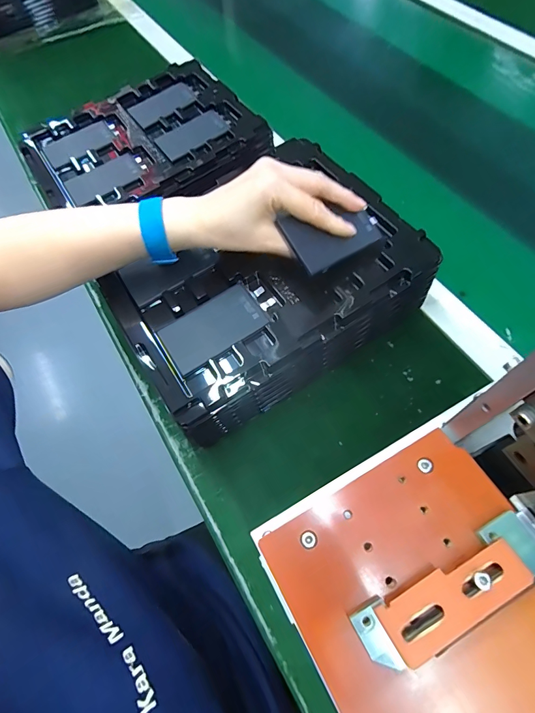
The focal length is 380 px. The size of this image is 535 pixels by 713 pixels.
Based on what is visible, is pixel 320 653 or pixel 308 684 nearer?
pixel 320 653

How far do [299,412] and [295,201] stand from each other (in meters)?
0.19

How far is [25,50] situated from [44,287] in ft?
2.36

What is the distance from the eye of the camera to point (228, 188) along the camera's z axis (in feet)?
1.04

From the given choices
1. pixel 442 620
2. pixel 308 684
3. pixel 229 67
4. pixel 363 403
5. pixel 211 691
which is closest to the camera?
pixel 442 620

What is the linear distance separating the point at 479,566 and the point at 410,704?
0.07 m

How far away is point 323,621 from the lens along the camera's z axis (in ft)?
0.68

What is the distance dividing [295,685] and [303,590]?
13.0cm

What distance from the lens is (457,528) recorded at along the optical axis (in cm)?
21.7

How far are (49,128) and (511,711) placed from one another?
2.336ft

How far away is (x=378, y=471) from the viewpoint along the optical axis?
0.785 feet

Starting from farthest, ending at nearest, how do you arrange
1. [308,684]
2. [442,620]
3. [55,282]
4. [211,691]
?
[55,282] → [308,684] → [211,691] → [442,620]

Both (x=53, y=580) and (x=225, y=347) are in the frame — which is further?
(x=225, y=347)

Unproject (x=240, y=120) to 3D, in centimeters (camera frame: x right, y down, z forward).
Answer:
(-3.4, -29.8, 48.2)

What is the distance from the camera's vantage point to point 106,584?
0.22 m

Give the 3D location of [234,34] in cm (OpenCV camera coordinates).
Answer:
(-8.9, -86.7, 102.3)

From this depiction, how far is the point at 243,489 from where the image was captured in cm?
34.6

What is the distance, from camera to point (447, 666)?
0.19m

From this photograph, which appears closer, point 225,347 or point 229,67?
point 225,347

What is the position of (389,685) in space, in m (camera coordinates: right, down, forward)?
(0.061, 0.166, 0.191)

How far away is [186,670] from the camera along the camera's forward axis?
21.3cm

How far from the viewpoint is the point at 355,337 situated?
1.195ft

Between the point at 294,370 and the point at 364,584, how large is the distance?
7.52 inches
